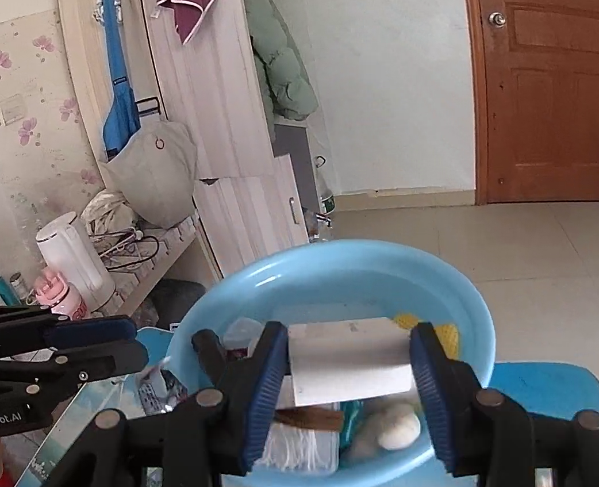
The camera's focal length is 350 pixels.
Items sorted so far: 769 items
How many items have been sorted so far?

769 items

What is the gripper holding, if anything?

It is holding a white, box-shaped object between its two fingers.

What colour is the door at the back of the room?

Reddish brown

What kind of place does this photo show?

It shows an indoor room with a tiled floor, a wooden door and pale cupboards.

Is the camera closer to the spot at (180, 79) than to the spot at (347, 361)? Reply YES or NO.

NO

